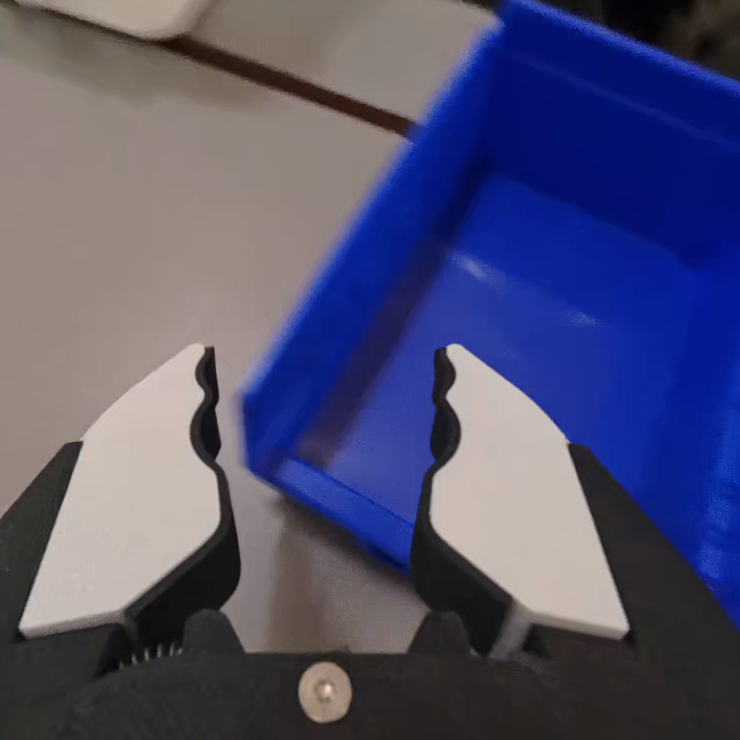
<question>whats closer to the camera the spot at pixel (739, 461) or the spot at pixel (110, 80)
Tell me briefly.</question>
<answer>It's the spot at pixel (739, 461).</answer>
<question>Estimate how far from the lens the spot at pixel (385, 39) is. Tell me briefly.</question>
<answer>It's roughly 0.397 metres from the lens.</answer>
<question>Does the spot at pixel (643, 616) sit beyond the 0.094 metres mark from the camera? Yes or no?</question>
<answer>No</answer>
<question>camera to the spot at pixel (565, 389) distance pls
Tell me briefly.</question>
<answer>The camera is 0.295 metres from the spot at pixel (565, 389).</answer>
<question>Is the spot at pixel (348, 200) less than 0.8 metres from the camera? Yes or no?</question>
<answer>Yes</answer>
